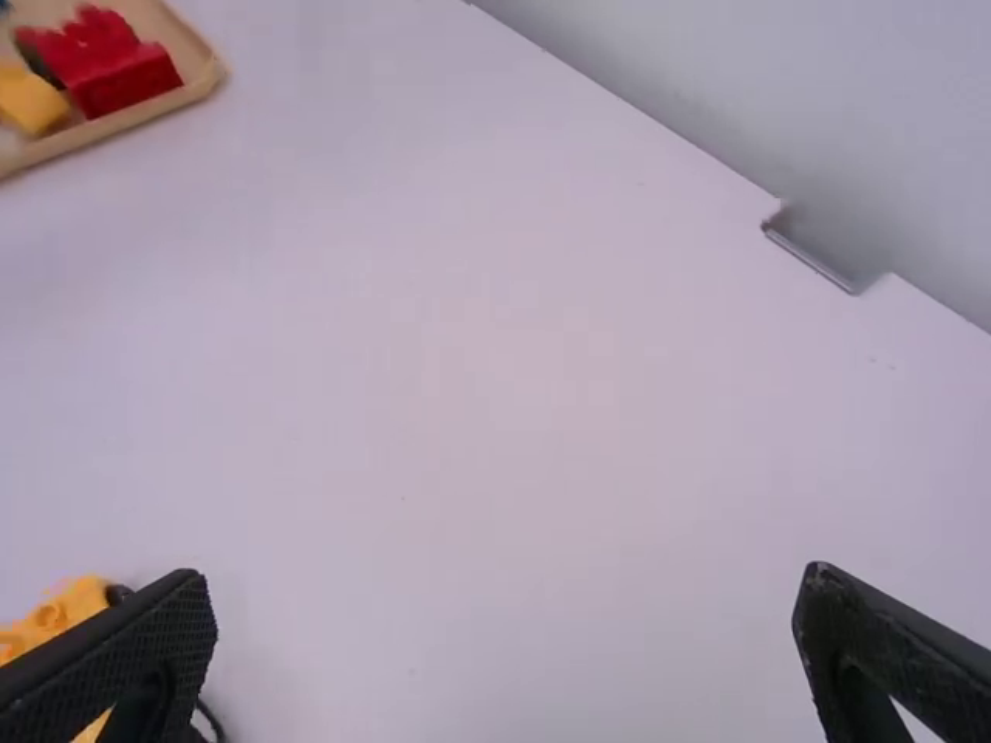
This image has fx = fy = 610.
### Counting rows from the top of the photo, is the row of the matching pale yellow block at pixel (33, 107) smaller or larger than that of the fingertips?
smaller

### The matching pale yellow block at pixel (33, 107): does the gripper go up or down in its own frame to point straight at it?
up

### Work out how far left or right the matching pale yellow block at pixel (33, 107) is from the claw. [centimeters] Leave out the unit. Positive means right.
-28.3

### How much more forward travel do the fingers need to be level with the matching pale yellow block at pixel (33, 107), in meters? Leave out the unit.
0.328

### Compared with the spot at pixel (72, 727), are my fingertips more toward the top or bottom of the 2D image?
top

